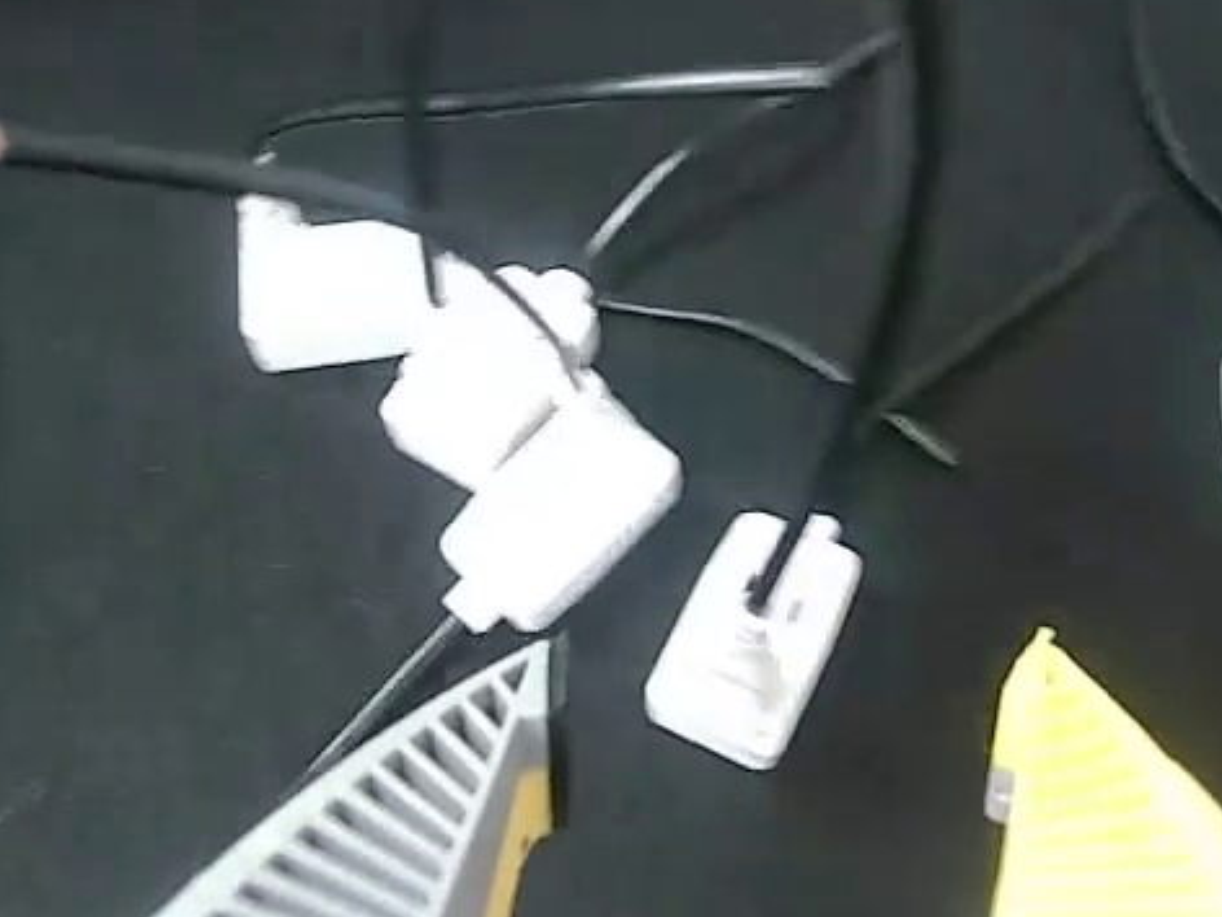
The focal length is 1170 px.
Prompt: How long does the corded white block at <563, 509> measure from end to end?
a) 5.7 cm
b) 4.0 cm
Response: a)

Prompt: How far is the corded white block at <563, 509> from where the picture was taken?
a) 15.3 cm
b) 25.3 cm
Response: b)

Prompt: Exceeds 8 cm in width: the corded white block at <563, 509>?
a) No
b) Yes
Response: a)

